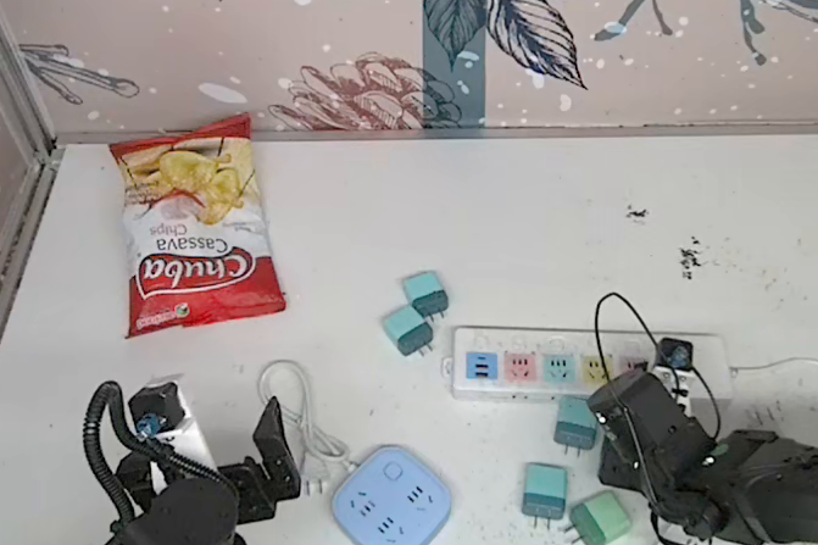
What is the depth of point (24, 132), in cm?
123.2
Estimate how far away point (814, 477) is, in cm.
60.6
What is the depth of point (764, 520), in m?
0.626
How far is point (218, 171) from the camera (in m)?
1.116
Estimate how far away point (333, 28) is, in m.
1.155
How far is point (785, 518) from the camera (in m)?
0.609
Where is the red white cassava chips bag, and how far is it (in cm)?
(199, 250), 106.3 cm
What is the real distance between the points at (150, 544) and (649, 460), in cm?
38.6
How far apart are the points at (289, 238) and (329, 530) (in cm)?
37.6
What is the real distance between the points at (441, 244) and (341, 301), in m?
0.149
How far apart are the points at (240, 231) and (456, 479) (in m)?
0.408
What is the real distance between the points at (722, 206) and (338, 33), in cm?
54.9
